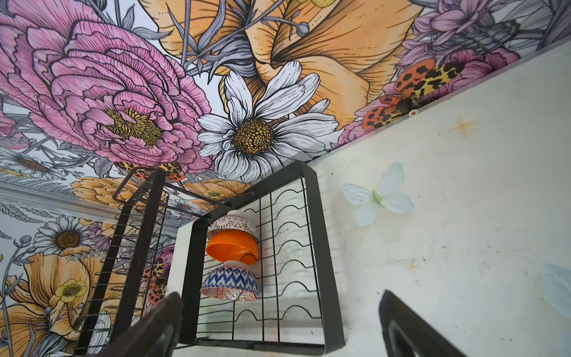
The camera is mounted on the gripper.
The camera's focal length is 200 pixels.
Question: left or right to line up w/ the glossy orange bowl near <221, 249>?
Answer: left

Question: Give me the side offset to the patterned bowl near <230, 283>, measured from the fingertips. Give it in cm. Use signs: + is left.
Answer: 8.4

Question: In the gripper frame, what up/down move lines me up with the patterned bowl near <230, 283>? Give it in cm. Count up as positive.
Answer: -21.3

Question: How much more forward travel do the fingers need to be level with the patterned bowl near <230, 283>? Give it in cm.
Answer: 18.8

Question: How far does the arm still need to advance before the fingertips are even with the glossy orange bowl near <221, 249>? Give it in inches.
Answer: 11.3

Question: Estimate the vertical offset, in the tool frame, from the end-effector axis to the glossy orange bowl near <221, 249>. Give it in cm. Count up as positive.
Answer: -23.1

